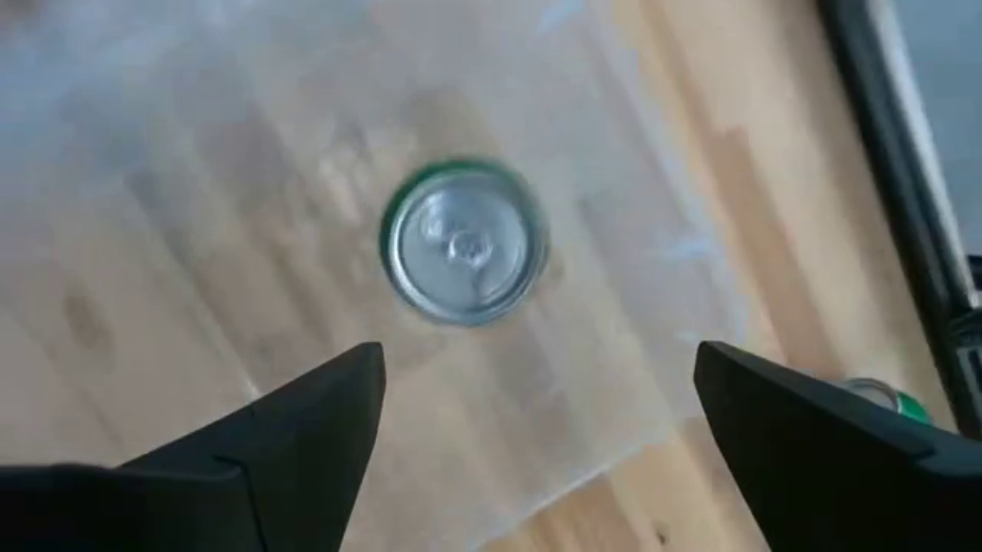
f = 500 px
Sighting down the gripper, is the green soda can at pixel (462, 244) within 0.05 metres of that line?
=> yes
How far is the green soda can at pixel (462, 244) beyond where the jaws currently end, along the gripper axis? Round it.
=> roughly 3 inches
